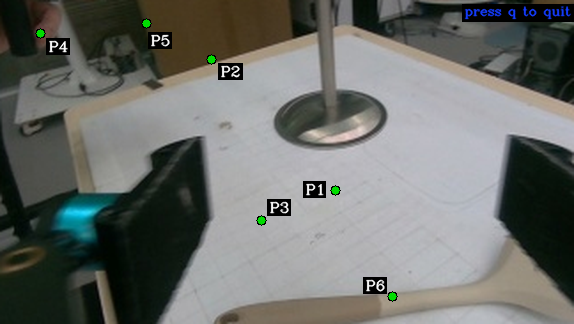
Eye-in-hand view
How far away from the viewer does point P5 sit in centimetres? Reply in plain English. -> Depth: 187.5 cm.
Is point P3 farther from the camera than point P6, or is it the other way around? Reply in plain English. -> Point P3 lies farther out.
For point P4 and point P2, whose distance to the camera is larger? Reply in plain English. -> The more distant is point P2.
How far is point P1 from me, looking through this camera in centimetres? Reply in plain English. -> I'd estimate 39.1 cm.
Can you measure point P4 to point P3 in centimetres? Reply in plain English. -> Just about 30.3 cm.
